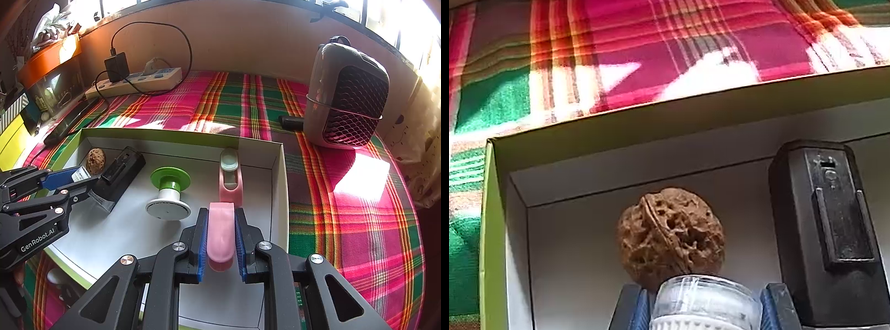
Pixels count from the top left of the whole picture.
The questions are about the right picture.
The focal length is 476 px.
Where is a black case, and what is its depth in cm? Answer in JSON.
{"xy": [826, 241], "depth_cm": 12.0}
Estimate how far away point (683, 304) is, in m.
0.107
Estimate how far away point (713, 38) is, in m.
0.214
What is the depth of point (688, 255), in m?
0.119
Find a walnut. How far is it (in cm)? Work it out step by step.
Location: (670, 237)
Endpoints: (619, 251), (719, 222)
Size in pixels = √((719 − 619)² + (251 − 222)²) = 104 px
Actual size ≈ 2.8 cm
Depth = focal length × actual size ÷ size in pixels = 476 × 2.8 ÷ 104 = 12.8 cm
